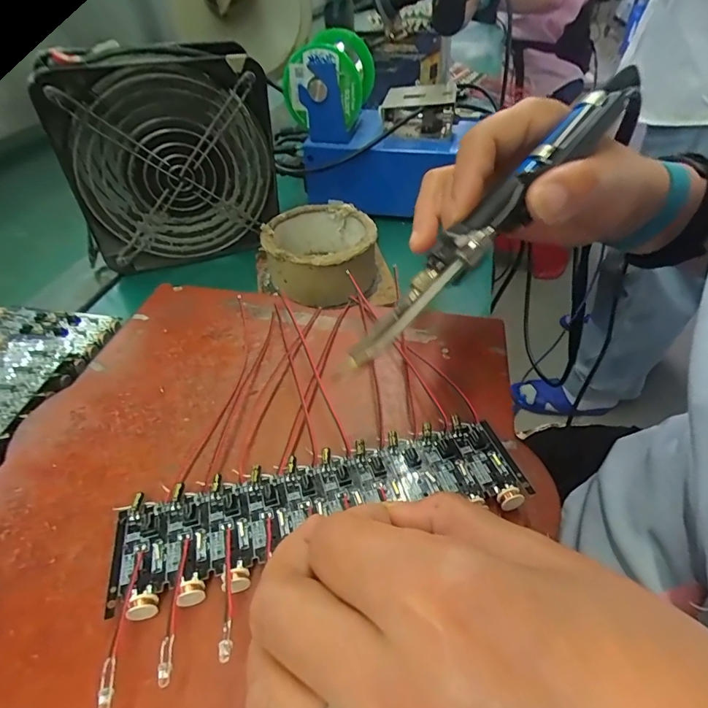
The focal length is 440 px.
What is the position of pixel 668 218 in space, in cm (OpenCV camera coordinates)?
(19.2, -8.3, 26.7)

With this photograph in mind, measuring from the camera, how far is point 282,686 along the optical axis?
106 millimetres

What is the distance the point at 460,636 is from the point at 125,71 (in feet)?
1.138

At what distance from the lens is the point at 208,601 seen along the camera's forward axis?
0.155 m

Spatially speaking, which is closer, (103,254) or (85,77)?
(85,77)

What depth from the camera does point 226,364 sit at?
244mm

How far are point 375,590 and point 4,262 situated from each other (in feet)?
1.563

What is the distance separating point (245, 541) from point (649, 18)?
99.3 centimetres

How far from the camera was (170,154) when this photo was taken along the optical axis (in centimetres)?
31.9

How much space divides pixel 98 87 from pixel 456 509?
12.59 inches

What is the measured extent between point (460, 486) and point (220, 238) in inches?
11.71

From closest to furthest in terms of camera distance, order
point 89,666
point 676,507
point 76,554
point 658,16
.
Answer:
point 89,666 < point 76,554 < point 676,507 < point 658,16

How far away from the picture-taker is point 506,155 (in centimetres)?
21.5

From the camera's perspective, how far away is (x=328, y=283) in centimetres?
31.8

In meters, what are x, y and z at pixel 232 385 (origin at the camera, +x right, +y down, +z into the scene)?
(-0.064, 0.017, 0.232)

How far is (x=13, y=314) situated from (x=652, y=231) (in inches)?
17.19

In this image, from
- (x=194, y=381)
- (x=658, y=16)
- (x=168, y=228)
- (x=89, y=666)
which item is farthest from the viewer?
(x=658, y=16)

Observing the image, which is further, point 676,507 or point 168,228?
point 168,228

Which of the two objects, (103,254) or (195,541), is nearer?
(195,541)

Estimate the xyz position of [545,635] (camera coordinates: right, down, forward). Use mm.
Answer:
(39, 57, 89)

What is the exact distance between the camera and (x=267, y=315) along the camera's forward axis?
0.275m

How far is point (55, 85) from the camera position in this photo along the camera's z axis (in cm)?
26.7

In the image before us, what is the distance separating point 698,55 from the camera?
65.9 cm
